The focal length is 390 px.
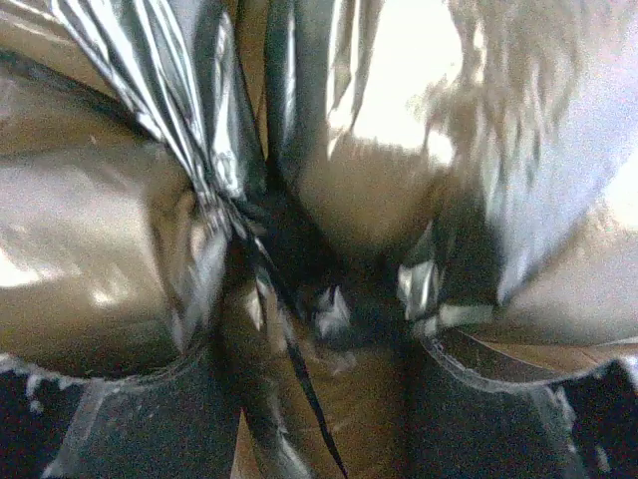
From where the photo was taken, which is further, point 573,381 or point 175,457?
point 175,457

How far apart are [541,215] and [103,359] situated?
0.307ft

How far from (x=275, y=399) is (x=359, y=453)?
0.027 m

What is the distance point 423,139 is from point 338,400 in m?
0.062

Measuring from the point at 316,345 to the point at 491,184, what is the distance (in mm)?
51

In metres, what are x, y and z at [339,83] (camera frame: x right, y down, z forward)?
(0.003, -0.030, 0.074)

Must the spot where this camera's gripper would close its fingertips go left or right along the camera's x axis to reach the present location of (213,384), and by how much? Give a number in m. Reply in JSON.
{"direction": "left", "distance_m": 0.024}

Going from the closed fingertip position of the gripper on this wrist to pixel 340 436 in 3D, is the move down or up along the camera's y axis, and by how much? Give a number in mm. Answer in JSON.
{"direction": "down", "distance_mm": 29}

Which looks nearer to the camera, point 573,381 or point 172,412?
point 573,381

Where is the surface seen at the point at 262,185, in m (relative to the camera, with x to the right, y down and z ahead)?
(-0.013, -0.013, 0.085)

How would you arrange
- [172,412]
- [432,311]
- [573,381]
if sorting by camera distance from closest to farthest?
[573,381] → [172,412] → [432,311]

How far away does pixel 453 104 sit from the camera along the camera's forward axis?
0.074m

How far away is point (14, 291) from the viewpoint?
0.238 ft

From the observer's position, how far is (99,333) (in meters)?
0.076

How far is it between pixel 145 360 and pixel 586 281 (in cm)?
9.2

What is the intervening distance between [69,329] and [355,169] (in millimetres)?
63

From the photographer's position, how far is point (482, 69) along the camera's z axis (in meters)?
0.074

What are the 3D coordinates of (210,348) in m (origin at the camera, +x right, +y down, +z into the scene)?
(-0.026, 0.024, 0.089)

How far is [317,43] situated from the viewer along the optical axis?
0.072m

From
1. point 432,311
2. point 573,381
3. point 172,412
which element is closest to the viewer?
point 573,381

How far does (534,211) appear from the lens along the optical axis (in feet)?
0.256

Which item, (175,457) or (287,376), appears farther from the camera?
(287,376)

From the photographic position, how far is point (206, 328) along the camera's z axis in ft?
0.286

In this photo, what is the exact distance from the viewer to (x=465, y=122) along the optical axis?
0.245 ft

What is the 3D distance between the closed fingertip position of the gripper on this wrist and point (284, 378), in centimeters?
6.0

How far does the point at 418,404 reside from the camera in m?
0.094

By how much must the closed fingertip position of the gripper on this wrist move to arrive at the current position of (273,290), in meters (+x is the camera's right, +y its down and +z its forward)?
(-0.009, -0.009, -0.061)
